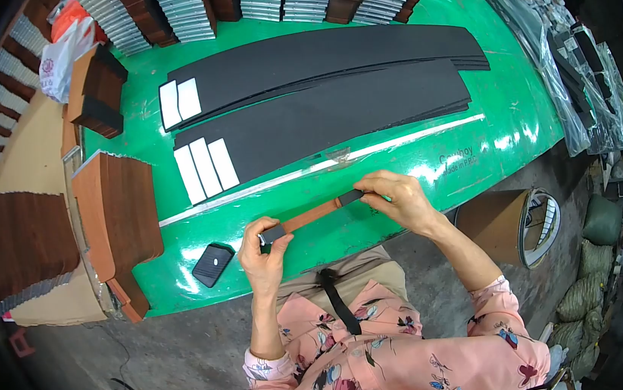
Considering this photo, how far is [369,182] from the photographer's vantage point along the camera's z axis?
29.9 centimetres

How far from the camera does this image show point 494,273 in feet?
0.858

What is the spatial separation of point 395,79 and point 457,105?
165 mm

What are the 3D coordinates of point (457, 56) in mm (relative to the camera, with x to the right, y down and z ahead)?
(330, -314, 383)

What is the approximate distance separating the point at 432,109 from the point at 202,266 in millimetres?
479

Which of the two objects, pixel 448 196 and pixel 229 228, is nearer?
pixel 229 228

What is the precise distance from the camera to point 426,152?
384 millimetres

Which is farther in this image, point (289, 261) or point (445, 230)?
point (289, 261)

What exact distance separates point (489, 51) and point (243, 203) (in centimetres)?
74.1

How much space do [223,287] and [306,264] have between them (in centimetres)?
14.2

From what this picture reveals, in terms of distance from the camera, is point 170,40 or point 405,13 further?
point 405,13

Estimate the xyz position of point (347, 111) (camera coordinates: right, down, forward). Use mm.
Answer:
(54, -125, 333)

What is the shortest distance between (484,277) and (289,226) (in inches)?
11.97

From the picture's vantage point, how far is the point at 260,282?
29.1 centimetres

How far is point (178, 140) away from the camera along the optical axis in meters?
0.320

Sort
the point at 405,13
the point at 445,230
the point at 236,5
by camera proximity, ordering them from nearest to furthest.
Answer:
the point at 445,230 → the point at 236,5 → the point at 405,13

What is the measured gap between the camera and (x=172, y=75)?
32.4 cm

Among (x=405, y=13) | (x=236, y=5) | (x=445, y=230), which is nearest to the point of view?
(x=445, y=230)

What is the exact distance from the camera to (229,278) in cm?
34.3

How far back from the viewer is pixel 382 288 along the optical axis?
43.6 cm

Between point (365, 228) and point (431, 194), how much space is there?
0.481 ft

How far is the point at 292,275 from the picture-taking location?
354 mm

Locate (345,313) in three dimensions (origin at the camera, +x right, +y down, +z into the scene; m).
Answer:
(0.059, 0.214, 0.377)
